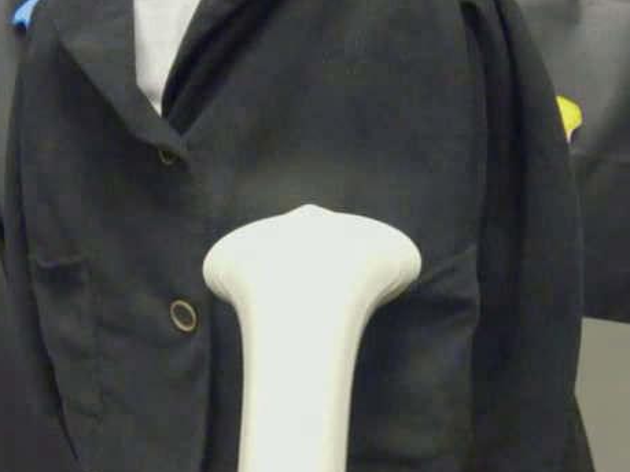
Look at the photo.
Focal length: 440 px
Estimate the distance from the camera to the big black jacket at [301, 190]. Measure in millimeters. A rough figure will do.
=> 253
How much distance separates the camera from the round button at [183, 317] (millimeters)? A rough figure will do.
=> 256
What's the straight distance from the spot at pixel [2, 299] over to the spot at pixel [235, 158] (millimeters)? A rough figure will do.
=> 867
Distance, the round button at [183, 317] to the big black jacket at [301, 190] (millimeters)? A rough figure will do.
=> 112
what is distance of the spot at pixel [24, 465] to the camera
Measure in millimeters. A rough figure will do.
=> 806
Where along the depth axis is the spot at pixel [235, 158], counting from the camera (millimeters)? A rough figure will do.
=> 267
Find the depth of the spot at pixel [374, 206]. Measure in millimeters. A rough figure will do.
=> 239
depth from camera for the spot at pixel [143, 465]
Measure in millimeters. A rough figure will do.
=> 256
